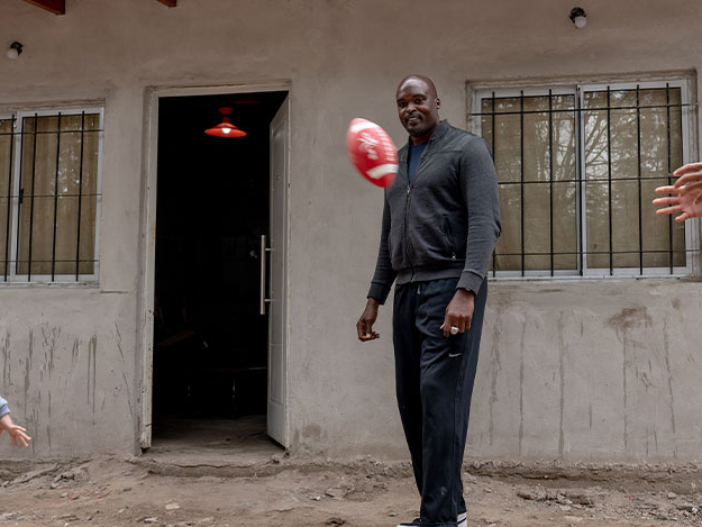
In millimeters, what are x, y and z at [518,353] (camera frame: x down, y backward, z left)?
(551, -5115, -1028)

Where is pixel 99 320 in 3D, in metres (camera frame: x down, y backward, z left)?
(0.38, -5.73, 1.69)

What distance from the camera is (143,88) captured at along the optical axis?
19.0 feet

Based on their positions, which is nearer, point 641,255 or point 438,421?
point 438,421

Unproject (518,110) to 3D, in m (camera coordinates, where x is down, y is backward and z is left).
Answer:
(-0.98, -5.35, -1.08)

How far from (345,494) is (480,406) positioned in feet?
3.20

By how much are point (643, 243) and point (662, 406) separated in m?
1.00

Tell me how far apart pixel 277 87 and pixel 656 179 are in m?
2.52

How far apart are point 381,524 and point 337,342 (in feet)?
4.06

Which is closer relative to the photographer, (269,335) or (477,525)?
(477,525)

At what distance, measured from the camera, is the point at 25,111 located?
20.3ft

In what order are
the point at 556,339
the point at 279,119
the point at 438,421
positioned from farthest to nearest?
the point at 279,119 > the point at 556,339 > the point at 438,421

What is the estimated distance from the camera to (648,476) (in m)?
4.89

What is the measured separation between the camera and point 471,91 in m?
5.34

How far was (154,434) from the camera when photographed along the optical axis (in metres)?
6.55

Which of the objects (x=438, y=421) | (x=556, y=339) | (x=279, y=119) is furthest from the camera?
(x=279, y=119)

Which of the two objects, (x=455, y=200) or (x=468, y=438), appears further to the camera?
(x=468, y=438)

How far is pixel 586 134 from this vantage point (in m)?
5.26

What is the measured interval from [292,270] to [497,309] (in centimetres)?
134

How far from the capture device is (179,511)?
495 cm

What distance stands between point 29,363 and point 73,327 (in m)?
0.41

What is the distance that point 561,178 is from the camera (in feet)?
17.4

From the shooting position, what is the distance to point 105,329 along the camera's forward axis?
572cm
